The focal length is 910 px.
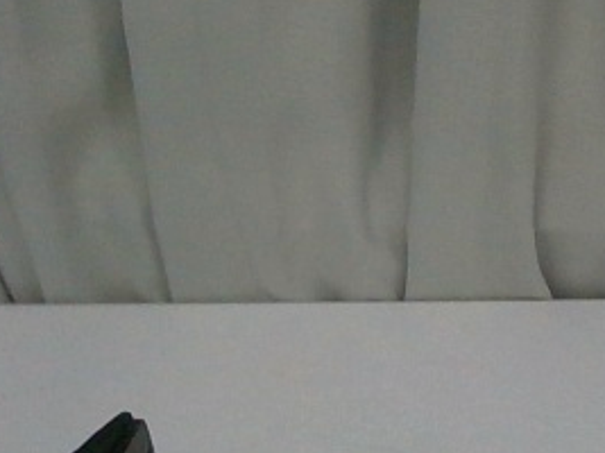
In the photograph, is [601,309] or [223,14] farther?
[601,309]

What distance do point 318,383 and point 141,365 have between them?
0.10 metres

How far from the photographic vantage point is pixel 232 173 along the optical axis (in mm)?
497

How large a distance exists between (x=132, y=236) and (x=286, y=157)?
0.11 metres

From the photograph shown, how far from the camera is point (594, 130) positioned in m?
0.47

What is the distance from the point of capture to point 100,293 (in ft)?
1.89

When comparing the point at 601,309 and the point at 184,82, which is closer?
the point at 184,82

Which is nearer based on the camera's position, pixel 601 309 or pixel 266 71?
pixel 266 71

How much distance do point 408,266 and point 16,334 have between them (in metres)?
0.24

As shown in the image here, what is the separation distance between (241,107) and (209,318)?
151 mm

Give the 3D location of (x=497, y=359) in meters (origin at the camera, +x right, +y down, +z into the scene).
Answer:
(0.111, 0.076, 0.507)

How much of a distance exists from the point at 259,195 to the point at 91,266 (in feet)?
0.41

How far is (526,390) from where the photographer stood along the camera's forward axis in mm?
483

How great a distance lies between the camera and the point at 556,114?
467 millimetres

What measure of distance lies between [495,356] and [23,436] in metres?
0.26

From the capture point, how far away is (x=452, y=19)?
42.3 centimetres

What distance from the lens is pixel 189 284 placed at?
0.56 metres

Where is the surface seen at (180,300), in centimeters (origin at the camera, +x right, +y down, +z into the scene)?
(-7.4, 4.5, 56.9)

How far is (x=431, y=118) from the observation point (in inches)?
18.13

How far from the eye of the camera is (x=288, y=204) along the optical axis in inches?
20.21

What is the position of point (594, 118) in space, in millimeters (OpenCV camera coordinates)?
(156, -58, 469)
